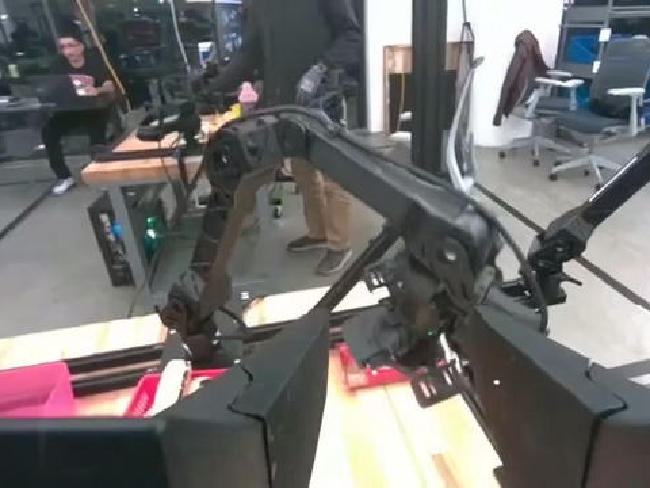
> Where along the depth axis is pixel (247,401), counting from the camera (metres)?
0.062 m
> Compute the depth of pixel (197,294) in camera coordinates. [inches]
25.3 in
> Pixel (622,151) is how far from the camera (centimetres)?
418.6 cm
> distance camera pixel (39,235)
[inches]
142.0 in
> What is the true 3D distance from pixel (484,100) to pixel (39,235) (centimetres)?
433.3 cm
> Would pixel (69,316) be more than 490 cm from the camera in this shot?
nope
